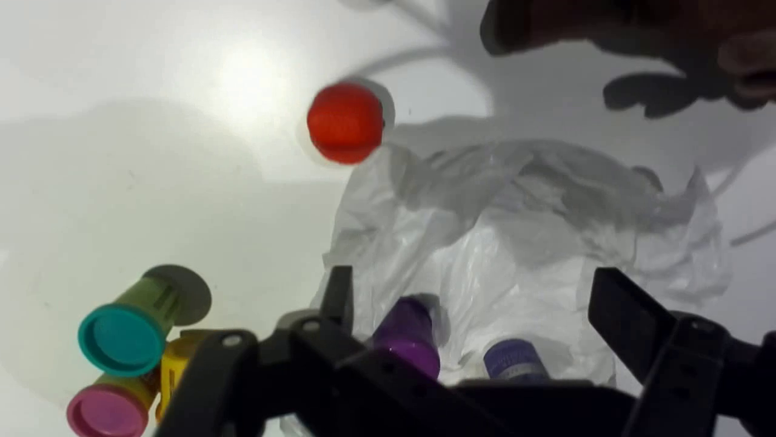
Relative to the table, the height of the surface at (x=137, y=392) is 1.9in.
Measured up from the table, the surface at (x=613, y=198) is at 1.7in.
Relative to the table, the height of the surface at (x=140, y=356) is 2.1in.
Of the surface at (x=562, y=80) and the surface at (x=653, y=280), the surface at (x=562, y=80) is lower.
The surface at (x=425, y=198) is 2.3in above the table.
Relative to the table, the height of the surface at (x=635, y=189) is 1.9in.
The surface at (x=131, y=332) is 2.1in above the table.
